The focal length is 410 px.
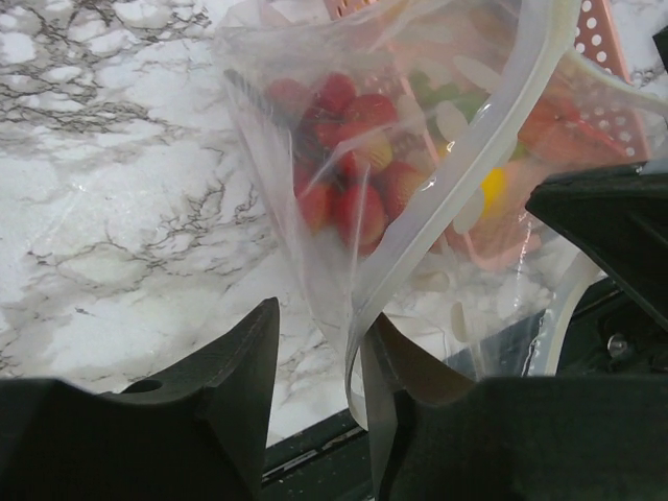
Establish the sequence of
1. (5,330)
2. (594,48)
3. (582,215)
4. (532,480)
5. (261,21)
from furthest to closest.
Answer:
(594,48) > (261,21) > (5,330) > (582,215) > (532,480)

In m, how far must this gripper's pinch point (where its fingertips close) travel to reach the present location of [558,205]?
0.104

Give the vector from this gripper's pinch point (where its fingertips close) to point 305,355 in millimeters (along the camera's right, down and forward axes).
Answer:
(-22, 70, 213)

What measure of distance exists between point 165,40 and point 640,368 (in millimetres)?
604

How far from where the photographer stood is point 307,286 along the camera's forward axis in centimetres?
35.6

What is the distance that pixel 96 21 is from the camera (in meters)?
0.301

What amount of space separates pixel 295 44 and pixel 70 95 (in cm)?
17.6

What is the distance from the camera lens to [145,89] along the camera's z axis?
313mm

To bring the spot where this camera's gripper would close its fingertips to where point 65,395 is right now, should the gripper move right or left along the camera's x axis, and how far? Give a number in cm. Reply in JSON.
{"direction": "left", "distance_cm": 1.8}

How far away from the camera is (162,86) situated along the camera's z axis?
317 millimetres

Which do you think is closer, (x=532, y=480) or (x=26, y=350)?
(x=532, y=480)

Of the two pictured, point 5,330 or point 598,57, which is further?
point 598,57

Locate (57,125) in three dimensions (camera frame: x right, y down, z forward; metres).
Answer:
(-0.205, -0.095, 0.297)

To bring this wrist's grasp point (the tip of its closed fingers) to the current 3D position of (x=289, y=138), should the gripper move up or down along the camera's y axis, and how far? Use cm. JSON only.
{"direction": "up", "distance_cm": 11.1}

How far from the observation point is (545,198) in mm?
166

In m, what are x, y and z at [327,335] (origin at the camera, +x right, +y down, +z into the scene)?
(-0.009, 0.071, 0.366)

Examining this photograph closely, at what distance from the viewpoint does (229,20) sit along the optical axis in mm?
329

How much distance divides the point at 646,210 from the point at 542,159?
0.890ft

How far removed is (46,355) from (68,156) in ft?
0.490

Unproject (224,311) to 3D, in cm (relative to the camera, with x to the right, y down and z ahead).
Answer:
(-9.3, 4.6, 34.0)

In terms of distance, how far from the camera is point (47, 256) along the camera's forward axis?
29.9 cm

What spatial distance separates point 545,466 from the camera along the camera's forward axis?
0.029 metres

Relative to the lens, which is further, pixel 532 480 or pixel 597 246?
pixel 597 246

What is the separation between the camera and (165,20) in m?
0.315

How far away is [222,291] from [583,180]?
0.883ft

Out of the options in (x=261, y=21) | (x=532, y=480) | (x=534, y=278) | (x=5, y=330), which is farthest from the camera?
(x=534, y=278)

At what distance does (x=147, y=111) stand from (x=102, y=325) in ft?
0.554
